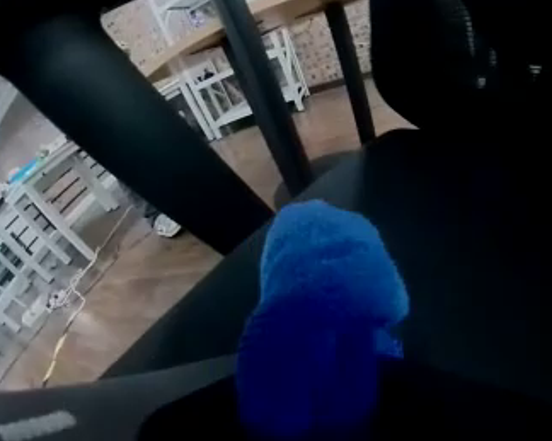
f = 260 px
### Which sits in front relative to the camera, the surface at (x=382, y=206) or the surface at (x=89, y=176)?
The surface at (x=382, y=206).

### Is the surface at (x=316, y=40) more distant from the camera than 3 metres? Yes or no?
No.

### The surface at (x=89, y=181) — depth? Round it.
2.2 metres.

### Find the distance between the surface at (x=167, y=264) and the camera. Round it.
1.3 metres.

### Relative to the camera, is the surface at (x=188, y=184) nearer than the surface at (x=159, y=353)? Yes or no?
No.

